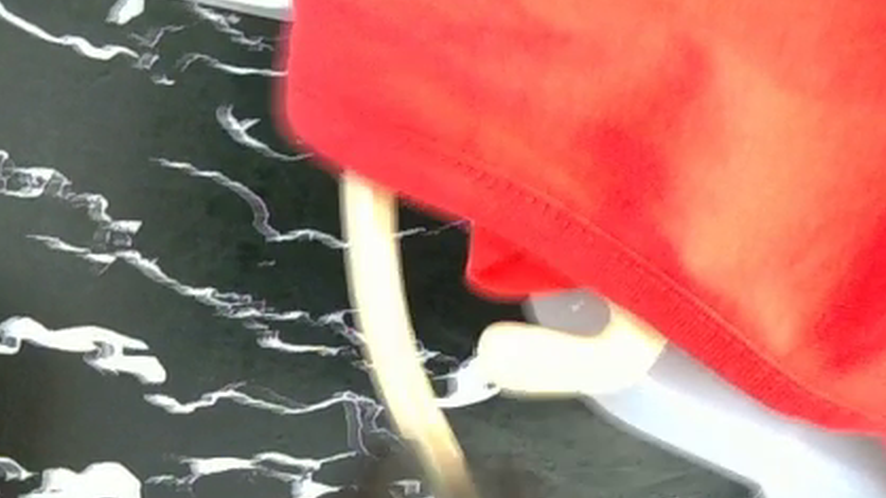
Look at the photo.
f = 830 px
How far are the fingers' ends from the cloth at (692, 58), in cm? Answer in JSON. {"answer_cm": 8.2}
